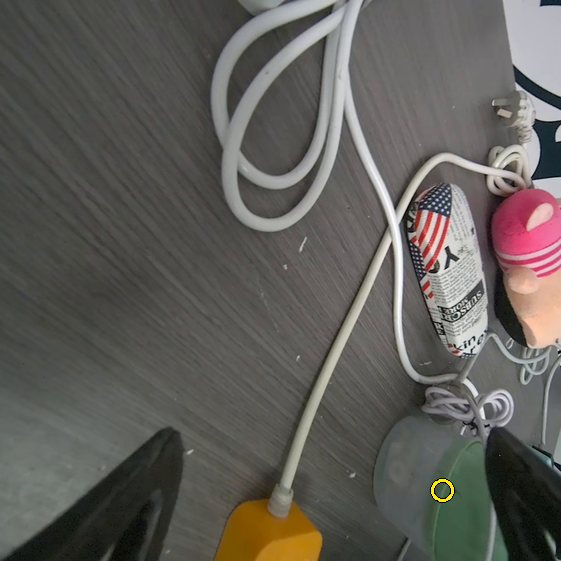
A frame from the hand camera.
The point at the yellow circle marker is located 17.0 cm from the end effector's fingertips.
